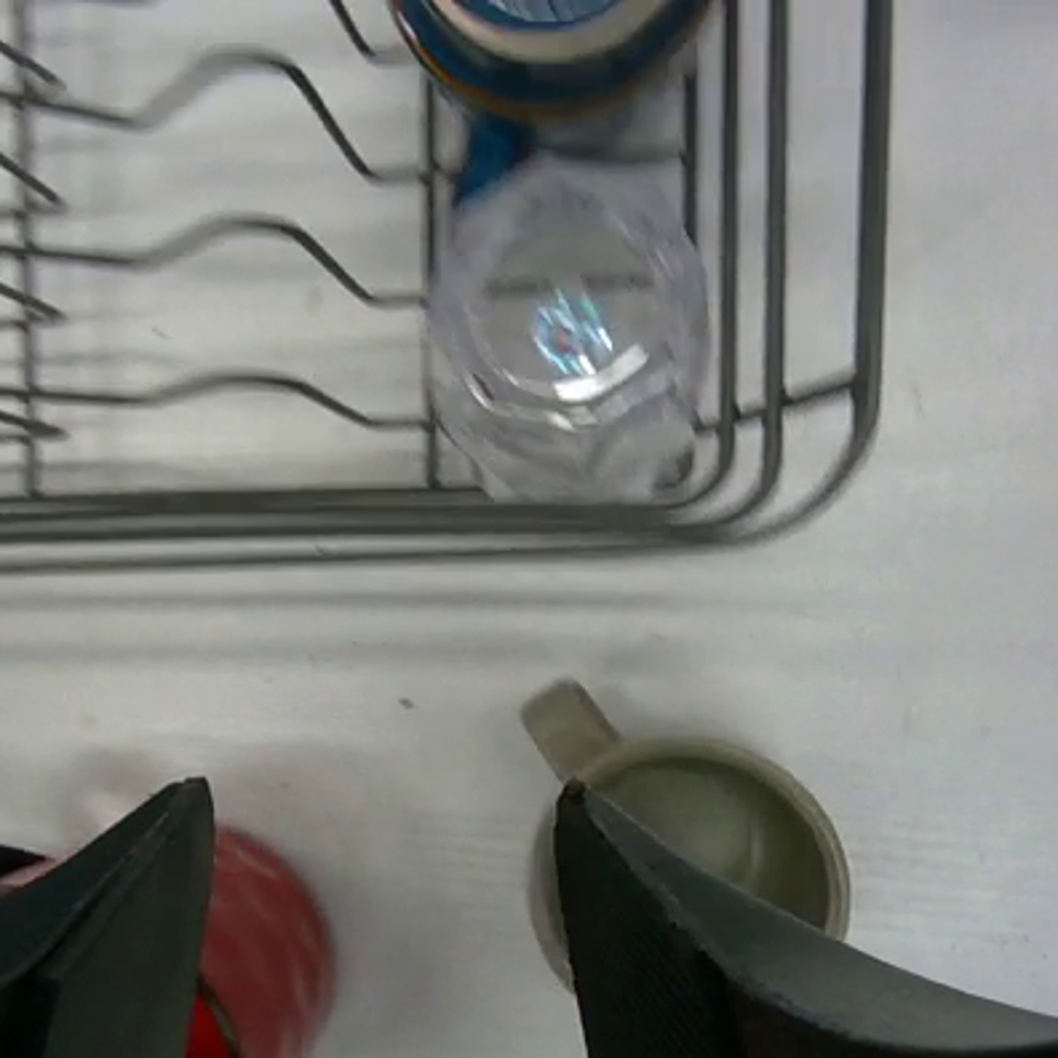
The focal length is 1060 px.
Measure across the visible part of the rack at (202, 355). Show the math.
Actual size ≈ 13.8 cm
Endpoints: (198, 58), (205, 566)
Size in the image = √((205 - 198)² + (566 - 58)²) = 508 px
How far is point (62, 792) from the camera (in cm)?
30.7
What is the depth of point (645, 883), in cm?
10.1
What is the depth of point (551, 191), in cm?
17.9
